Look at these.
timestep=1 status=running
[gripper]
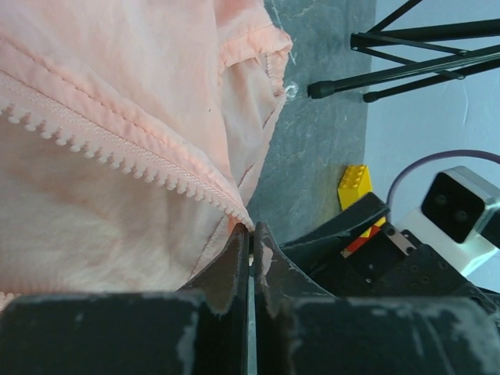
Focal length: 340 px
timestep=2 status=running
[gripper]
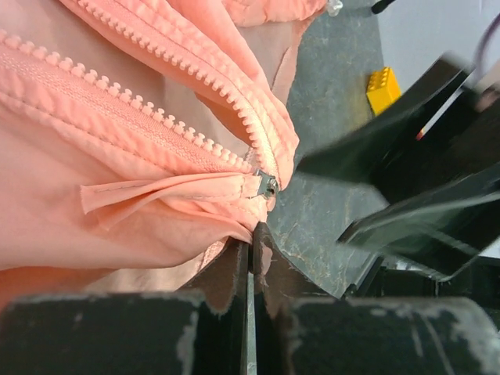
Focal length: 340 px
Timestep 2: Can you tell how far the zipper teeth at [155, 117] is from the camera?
Around 0.113 m.

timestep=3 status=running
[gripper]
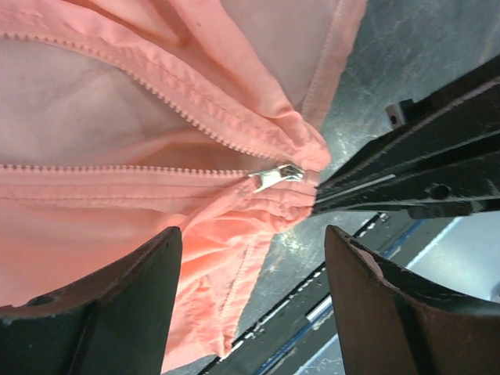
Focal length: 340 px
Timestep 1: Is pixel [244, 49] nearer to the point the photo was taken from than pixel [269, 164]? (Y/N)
Y

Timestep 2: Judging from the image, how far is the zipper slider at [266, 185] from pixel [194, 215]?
Best guess: 0.033 m.

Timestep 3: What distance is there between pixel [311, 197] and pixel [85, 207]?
Close to 0.119 m.

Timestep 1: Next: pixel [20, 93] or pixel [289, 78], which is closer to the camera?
Pixel [20, 93].

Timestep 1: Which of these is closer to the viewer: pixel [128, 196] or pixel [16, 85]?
Closer: pixel [16, 85]

